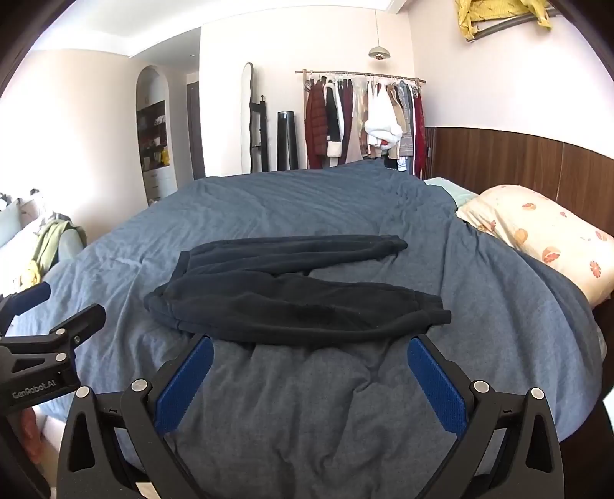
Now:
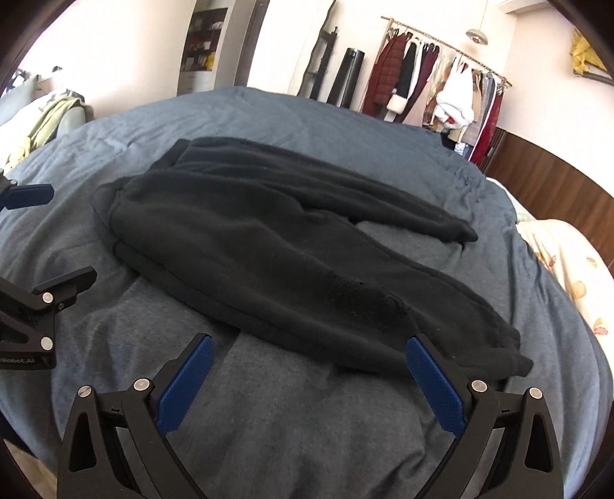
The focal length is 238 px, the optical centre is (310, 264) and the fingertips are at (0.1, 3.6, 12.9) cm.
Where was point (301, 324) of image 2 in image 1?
[282, 330]
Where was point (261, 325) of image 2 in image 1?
[263, 336]
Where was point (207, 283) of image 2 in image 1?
[233, 325]
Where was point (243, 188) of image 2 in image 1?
[235, 276]
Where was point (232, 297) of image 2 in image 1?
[246, 328]
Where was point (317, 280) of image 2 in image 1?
[286, 310]
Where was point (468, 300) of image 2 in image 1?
[386, 292]
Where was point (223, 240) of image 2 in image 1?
[234, 305]
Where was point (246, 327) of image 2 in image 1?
[257, 340]
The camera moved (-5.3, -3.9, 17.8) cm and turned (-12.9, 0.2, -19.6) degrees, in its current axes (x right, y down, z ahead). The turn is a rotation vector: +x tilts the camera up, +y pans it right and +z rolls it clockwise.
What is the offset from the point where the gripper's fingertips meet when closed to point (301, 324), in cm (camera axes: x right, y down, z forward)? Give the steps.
Same point in image 1: (282, 330)
Lens distortion: small
With the camera's turn undone = (282, 330) rotated by (12.9, -0.2, 19.6) degrees = (271, 263)
Parallax in y = 263 - 324 = -61 px
Pixels from centre = 263 - 264 = -1 px
Depth = (focal length * move down - pixels from centre * move ahead) / parallax = (238 * (-3.9) - (-1) * 17.8) / (-61) = (-928.2 - (-17.8)) / (-61) = -910.4 / (-61) = 14.9 cm
Right of the camera = (x - centre x) * depth / focal length = (301 - 310) * 14.9 / 238 = -0.6 cm
Down from the camera = (y - centre y) * depth / focal length = (324 - 264) * 14.9 / 238 = 3.8 cm
From the fingertips = (right, down, depth) - fingertips = (-0.6, 3.8, 14.9) - (0.1, 3.6, 12.9) = (-0.7, 0.2, 2.0) cm
If I closed now, would that point be between the fingertips? no
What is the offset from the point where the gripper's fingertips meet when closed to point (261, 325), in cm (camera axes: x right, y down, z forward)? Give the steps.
Same point in image 1: (263, 336)
Lens distortion: small
With the camera's turn undone = (263, 336) rotated by (12.9, -0.2, 19.6) degrees = (252, 262)
Parallax in y = 262 - 325 = -63 px
Pixels from centre = 262 - 264 = -2 px
Depth = (focal length * move down - pixels from centre * move ahead) / parallax = (238 * (-3.9) - (-2) * 17.8) / (-63) = (-928.2 - (-35.6)) / (-63) = -892.6 / (-63) = 14.2 cm
Right of the camera: about -3.1 cm
Down from the camera: about 3.8 cm
From the fingertips = (right, down, depth) - fingertips = (-3.1, 3.8, 14.2) - (0.1, 3.6, 12.9) = (-3.2, 0.2, 1.3) cm
If I closed now, would that point be between the fingertips? maybe
